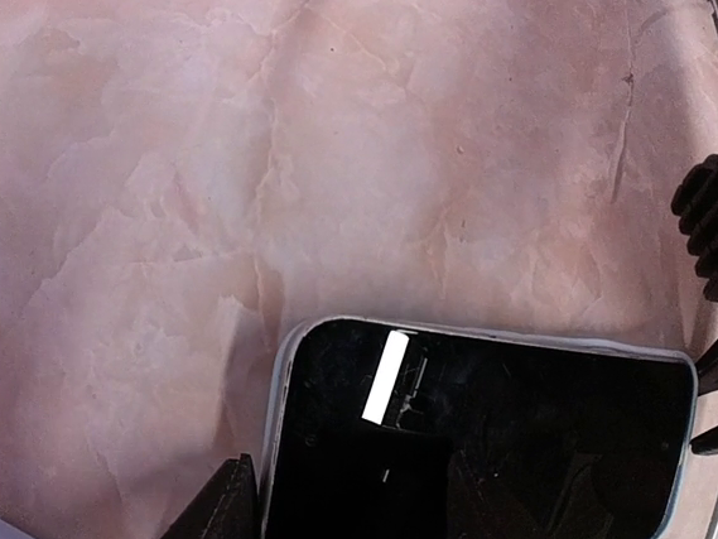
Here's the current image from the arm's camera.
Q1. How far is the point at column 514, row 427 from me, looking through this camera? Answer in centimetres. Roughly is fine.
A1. 12 cm

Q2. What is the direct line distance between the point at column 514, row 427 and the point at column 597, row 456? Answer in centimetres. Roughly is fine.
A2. 4 cm

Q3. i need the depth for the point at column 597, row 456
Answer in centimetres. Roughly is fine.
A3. 12 cm

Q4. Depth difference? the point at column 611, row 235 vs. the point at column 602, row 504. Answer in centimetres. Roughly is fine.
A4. 2 cm

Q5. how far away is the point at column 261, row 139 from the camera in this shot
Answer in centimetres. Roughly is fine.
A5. 12 cm

